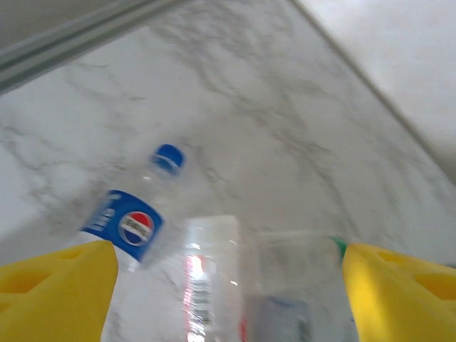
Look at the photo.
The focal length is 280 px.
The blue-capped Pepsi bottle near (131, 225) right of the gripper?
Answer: No
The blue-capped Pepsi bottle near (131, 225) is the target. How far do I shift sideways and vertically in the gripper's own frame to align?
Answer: Left by 0.078 meters, then down by 0.074 meters.
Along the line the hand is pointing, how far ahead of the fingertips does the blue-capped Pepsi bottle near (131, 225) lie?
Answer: Approximately 0.100 meters.
